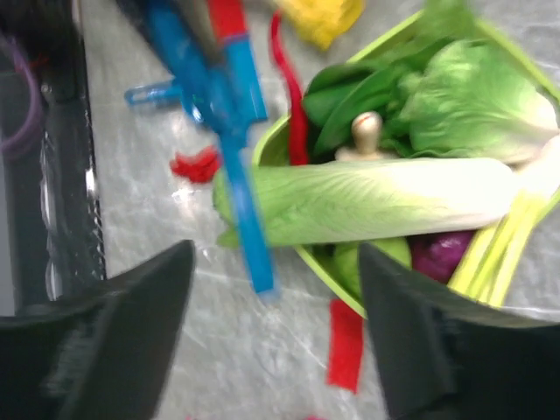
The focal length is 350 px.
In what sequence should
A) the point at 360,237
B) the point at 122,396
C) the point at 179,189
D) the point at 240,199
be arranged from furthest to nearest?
the point at 179,189, the point at 360,237, the point at 240,199, the point at 122,396

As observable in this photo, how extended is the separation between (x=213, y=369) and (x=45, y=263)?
263 mm

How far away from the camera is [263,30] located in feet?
1.637

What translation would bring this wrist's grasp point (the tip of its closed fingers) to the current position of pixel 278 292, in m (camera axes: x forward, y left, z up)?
(0.303, 0.005, -0.093)

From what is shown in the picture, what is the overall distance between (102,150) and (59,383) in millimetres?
477

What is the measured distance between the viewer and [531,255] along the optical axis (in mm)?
459

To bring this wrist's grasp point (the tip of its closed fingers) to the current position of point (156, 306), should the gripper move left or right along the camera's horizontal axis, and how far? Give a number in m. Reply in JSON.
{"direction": "left", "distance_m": 0.035}

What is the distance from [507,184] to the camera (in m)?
0.327

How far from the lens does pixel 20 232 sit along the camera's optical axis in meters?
0.458

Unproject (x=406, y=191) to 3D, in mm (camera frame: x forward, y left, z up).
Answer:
(318, -111, 16)

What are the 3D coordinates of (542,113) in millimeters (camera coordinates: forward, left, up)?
(335, -252, 93)

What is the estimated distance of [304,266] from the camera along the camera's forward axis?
1.499 ft

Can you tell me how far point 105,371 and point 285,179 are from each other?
0.262m

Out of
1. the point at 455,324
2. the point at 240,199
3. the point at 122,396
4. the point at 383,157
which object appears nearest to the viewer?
the point at 455,324

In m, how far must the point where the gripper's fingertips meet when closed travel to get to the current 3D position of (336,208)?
0.180

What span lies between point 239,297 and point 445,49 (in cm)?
36.4

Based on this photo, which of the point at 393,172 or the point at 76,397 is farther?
the point at 393,172

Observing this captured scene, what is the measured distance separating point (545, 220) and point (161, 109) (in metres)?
0.554

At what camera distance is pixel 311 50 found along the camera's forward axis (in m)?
0.495

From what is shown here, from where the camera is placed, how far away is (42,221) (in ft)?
1.509

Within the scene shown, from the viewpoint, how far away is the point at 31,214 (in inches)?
18.15

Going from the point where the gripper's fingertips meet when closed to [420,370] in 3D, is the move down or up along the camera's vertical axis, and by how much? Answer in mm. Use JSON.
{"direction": "down", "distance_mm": 19}

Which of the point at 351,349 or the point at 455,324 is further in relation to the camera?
the point at 351,349

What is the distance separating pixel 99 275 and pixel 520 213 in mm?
508

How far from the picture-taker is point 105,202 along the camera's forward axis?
1.534 feet

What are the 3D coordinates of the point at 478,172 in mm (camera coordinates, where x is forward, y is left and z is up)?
(325, -182, 34)
